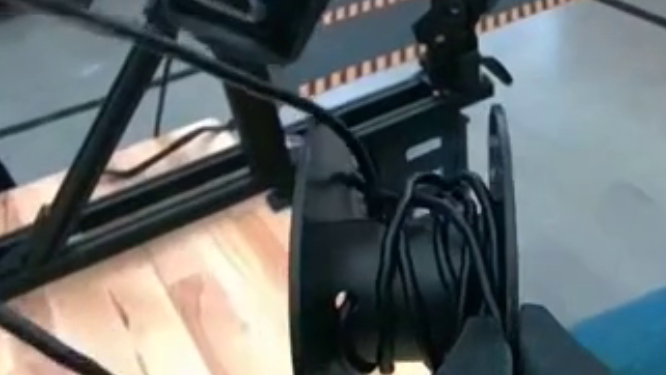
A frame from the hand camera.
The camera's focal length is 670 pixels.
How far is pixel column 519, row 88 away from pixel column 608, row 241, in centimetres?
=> Approx. 82.7 cm
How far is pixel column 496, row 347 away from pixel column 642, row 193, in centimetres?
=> Approx. 182.2 cm
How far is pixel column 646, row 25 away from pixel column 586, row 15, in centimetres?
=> Approx. 24.9 cm
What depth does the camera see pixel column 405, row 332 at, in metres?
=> Approx. 0.134 m
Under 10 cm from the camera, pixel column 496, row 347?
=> Yes
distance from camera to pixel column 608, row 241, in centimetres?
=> Approx. 159.1 cm
